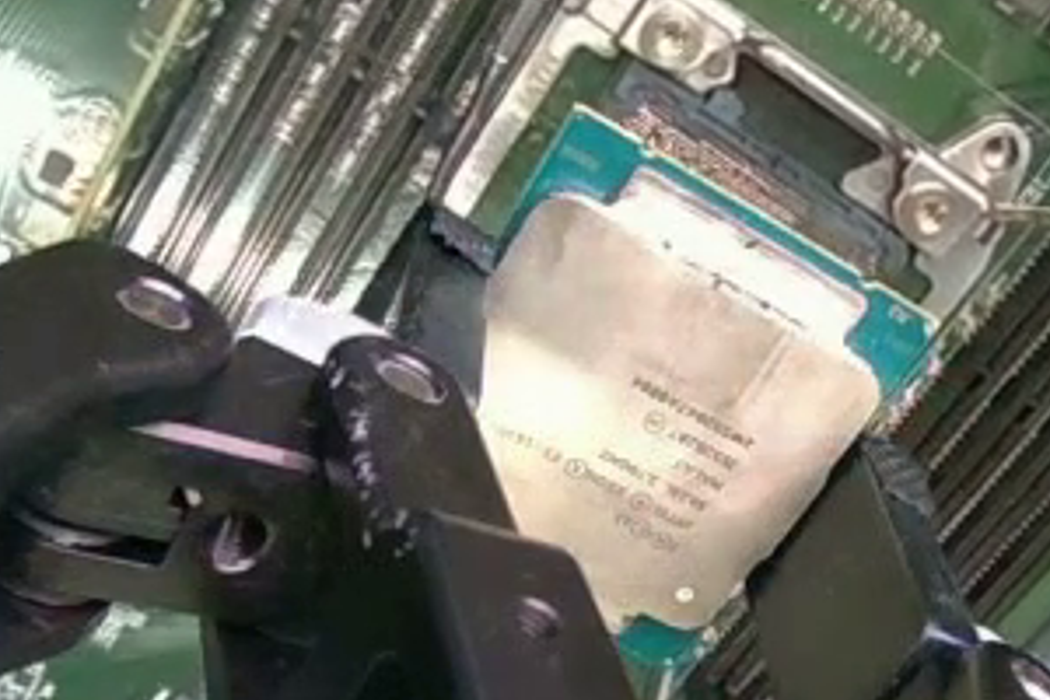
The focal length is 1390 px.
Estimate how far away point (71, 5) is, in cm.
19.7
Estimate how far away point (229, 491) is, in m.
0.105
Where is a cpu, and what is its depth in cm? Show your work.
Pixel: (708, 390)
Opposite edges: (489, 297), (809, 503)
Span in pixels = √((809 − 489)² + (503 − 297)²) = 381 px
Actual span ≈ 4.3 cm
Depth = focal length × actual span ÷ span in pixels = 1390 × 4.3 ÷ 381 = 15.7 cm
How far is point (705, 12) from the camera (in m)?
0.194
